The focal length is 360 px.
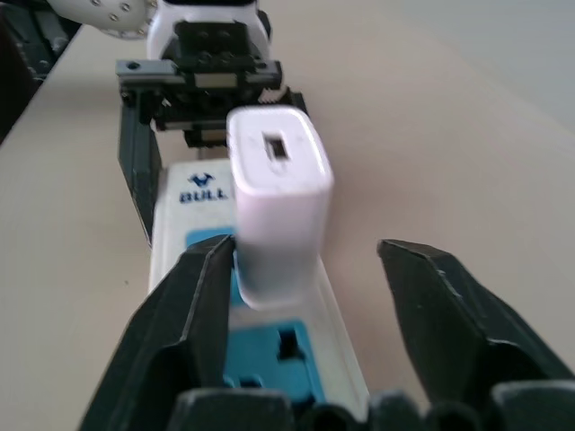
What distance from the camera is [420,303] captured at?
79mm

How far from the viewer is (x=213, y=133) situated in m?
0.198

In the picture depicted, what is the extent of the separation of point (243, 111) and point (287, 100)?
0.095 m

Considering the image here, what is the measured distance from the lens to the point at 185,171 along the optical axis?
0.160 meters

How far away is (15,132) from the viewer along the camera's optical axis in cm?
23.7

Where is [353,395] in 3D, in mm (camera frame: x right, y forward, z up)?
(20, 101, -52)

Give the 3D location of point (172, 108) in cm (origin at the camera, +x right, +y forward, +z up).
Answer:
(-5.7, 18.4, 5.5)

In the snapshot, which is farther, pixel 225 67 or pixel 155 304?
pixel 225 67

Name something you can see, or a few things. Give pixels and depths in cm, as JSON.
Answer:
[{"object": "white charger", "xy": [277, 201], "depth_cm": 8.7}]

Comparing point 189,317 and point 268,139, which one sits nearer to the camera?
point 189,317

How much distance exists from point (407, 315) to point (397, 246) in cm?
1.8

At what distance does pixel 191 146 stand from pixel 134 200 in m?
0.066

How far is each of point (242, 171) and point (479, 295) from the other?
2.34 inches

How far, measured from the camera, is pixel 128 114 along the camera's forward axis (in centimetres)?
16.8

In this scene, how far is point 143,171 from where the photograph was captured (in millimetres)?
153

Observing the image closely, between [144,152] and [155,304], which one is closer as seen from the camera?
[155,304]

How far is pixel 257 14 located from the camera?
19.6 cm

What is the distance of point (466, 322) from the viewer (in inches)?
2.53
